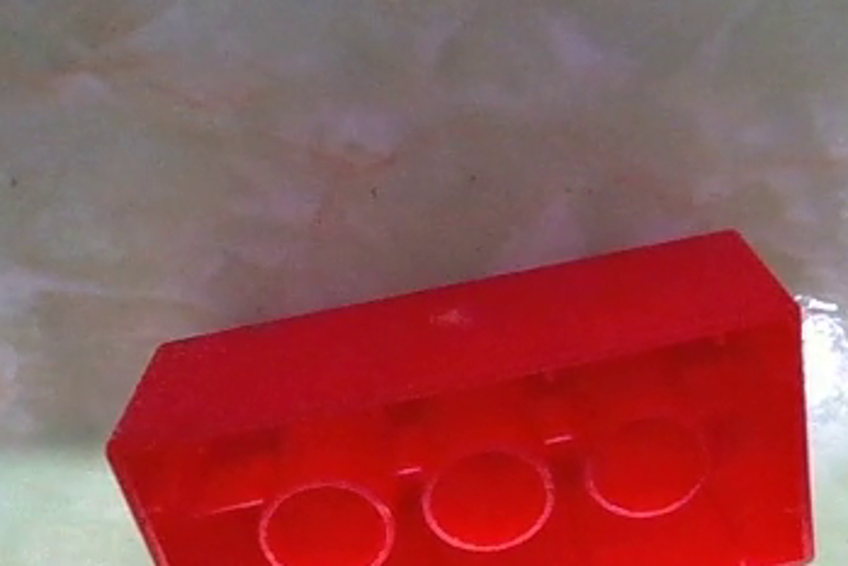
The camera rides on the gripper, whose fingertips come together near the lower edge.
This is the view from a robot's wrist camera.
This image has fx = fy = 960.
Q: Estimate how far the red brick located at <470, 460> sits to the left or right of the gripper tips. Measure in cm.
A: left by 1.1
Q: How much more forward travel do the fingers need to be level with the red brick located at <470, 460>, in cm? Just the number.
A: 0.7
